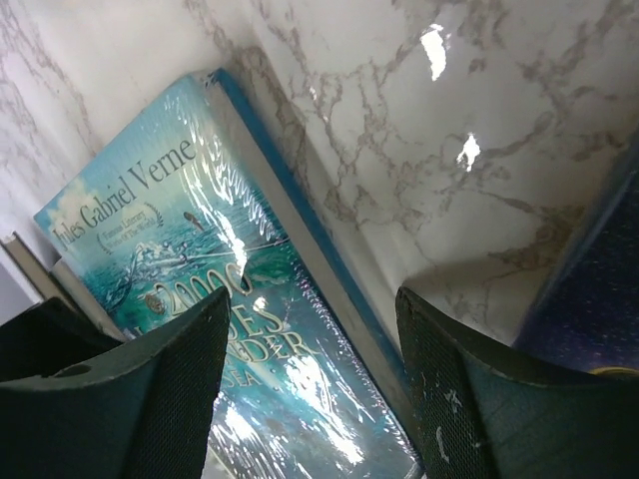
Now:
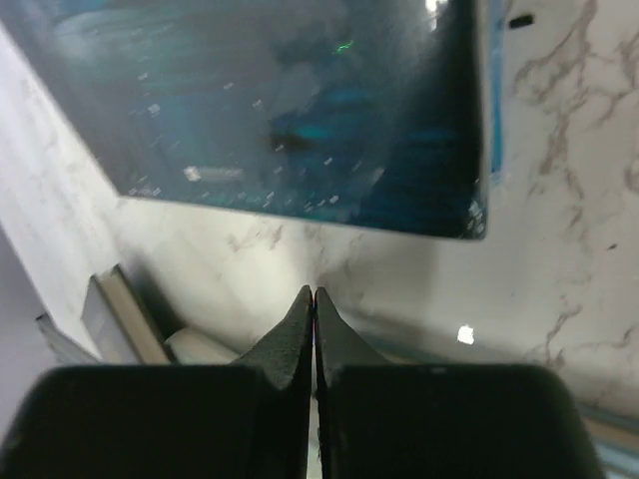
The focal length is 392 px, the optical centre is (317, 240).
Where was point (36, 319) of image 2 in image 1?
hidden
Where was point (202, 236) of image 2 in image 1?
[28, 189]
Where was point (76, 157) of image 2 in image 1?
out of view
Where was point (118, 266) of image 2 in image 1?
[13, 233]
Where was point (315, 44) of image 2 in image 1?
out of view
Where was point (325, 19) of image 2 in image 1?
out of view
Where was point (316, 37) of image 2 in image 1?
out of view
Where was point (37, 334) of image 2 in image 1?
hidden
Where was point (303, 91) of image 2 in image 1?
out of view
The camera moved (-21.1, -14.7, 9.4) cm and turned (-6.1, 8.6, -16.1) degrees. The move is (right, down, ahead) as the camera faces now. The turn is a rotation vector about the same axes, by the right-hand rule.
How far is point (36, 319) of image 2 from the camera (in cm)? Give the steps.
Same point in image 1: hidden, so can't triangulate
Depth by eye ≈ 53.2 cm
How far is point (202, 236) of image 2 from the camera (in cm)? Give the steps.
Same point in image 1: (28, 189)
Lens distortion: small
Corrected for the turn = (28, 189) rotated by (6.1, -8.6, 16.1) degrees = (-49, 34)
Shift in x = -49 − 202 = -251 px
Pixels from centre = -49 − 317 = -366 px
Depth = (focal length × move right − pixels from centre × move ahead) / shift = (392 × (-21.1) − (-366) × 9.4) / (-251) = (-8271.2 − (-3440.4)) / (-251) = -4830.8 / (-251) = 19.2 cm
